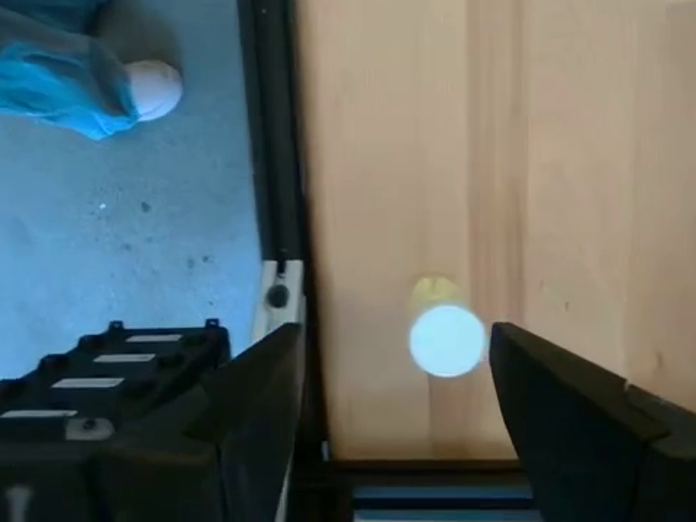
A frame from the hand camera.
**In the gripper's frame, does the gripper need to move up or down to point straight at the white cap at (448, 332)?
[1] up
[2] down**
2

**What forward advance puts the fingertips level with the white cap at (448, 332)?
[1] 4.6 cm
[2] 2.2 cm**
1

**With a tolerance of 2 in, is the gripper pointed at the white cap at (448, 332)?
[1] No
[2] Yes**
2

